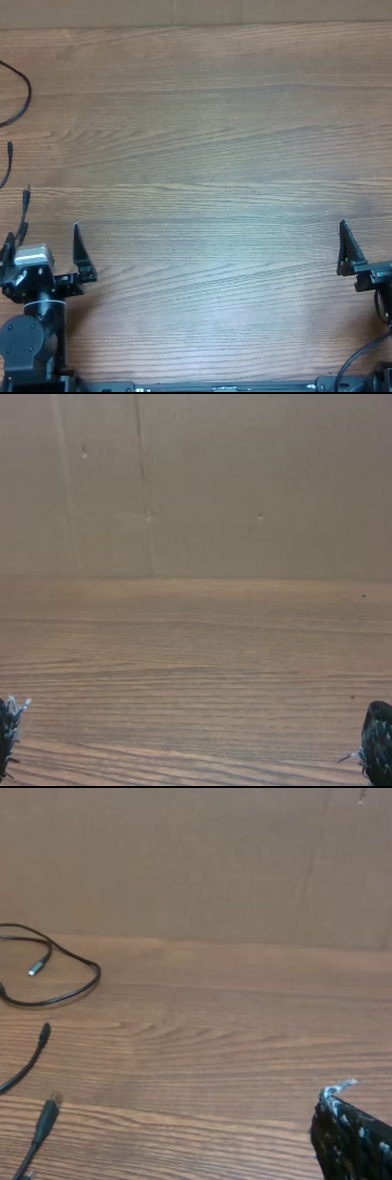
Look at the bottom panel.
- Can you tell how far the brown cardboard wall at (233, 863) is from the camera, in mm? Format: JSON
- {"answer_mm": 566}
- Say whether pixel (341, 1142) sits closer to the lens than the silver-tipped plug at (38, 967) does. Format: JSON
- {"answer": true}
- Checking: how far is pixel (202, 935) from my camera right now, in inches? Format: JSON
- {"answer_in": 24.5}
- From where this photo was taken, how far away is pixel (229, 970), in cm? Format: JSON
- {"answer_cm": 52.7}
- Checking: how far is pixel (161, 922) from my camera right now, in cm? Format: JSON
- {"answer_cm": 61.0}
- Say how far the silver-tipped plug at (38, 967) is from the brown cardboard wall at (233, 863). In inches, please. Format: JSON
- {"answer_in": 13.3}
